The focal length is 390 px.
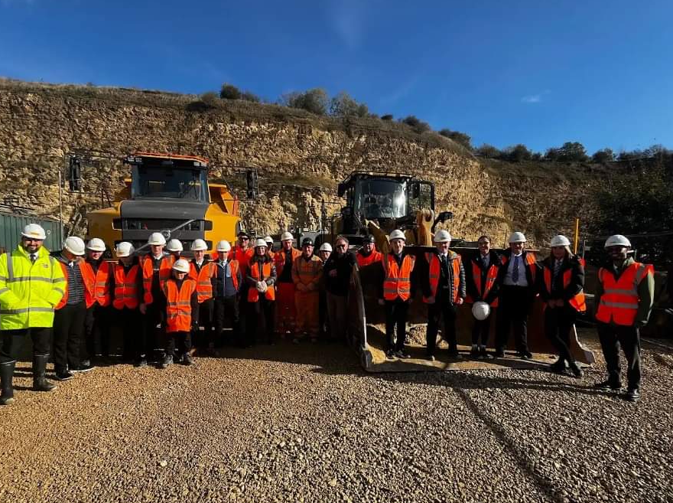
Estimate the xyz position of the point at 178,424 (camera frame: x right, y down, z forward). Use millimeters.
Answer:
(-1460, 1597, 3602)

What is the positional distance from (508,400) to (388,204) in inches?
252

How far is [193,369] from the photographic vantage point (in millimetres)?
5134

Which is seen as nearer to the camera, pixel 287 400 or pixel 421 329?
pixel 287 400

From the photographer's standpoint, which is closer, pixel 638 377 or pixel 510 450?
pixel 510 450

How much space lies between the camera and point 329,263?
6137 mm

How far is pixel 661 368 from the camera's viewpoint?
5.42 meters

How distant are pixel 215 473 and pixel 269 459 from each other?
1.35ft

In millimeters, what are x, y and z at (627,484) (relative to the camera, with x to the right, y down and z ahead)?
(2079, 1662, 2813)

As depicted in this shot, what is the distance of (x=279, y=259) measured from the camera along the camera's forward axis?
22.2 feet

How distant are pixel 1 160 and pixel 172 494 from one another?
27.5 m

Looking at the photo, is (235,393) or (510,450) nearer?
(510,450)

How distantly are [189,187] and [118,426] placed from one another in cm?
573

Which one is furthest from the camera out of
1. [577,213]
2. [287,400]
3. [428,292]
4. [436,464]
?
[577,213]

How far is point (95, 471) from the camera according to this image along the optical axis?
285 cm

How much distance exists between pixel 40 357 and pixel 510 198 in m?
34.8

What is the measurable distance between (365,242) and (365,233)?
8.68 ft

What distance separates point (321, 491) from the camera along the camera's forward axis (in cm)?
268

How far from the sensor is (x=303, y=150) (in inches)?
1111

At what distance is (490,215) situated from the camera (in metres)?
31.9

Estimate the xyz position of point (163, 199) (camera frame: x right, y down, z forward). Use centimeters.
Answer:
(-352, -105, 800)

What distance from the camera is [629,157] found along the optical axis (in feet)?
128

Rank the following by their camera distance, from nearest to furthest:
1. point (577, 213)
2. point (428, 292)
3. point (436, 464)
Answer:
point (436, 464)
point (428, 292)
point (577, 213)
